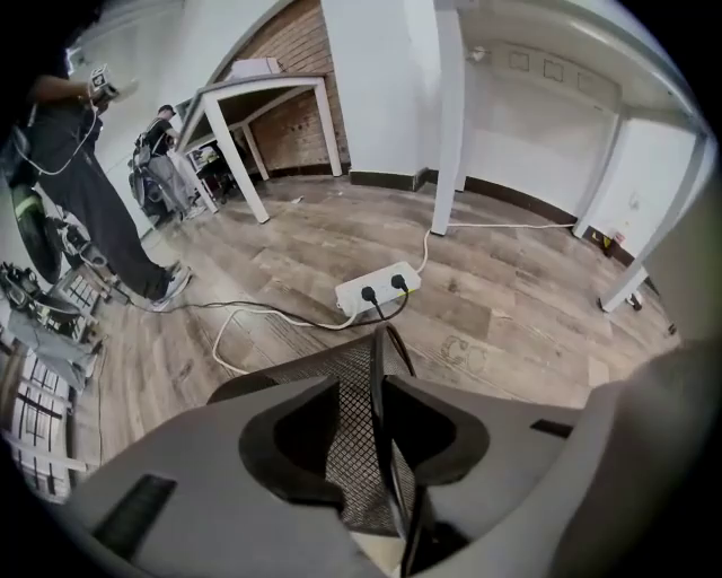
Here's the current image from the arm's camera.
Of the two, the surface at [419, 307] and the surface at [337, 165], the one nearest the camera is the surface at [419, 307].
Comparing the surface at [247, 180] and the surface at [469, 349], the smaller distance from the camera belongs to the surface at [469, 349].
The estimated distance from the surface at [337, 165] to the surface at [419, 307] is 130.1 cm.
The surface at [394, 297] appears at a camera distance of 44.3 cm.
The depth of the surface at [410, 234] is 61.8 cm.
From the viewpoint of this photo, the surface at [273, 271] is 59.3 cm away.
